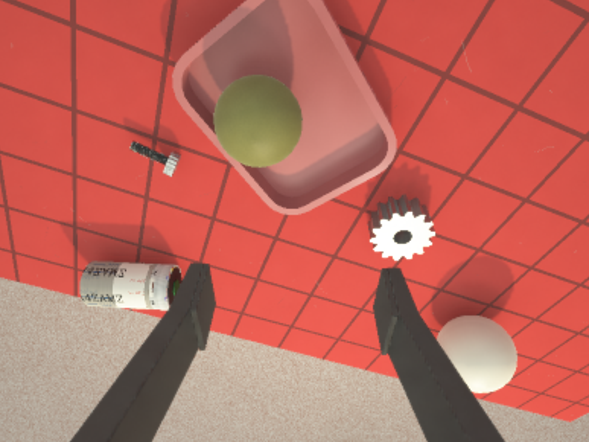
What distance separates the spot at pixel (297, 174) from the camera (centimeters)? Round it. 22 centimeters
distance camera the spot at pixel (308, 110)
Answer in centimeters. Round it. 20 centimeters
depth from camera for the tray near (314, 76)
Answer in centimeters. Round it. 19 centimeters
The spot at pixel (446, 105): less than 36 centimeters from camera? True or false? True
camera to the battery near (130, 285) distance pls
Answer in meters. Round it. 0.25 meters
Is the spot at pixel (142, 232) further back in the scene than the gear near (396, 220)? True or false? True
